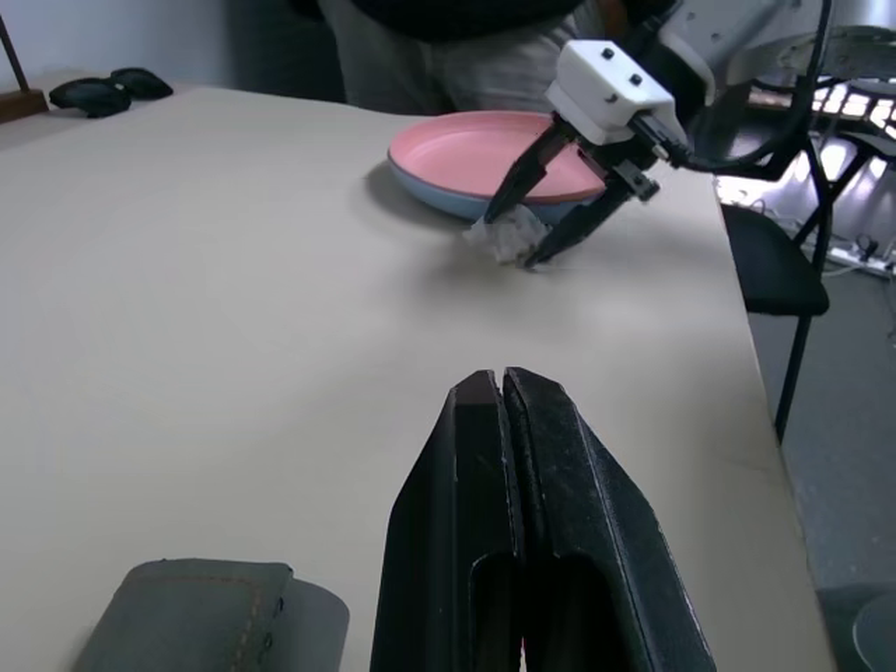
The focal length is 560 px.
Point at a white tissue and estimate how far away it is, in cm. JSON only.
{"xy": [514, 234], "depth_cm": 35.0}
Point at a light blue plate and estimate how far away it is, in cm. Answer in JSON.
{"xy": [465, 206], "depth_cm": 38.3}
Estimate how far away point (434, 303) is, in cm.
31.9
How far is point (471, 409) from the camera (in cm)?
7.8
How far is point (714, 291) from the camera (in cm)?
34.6
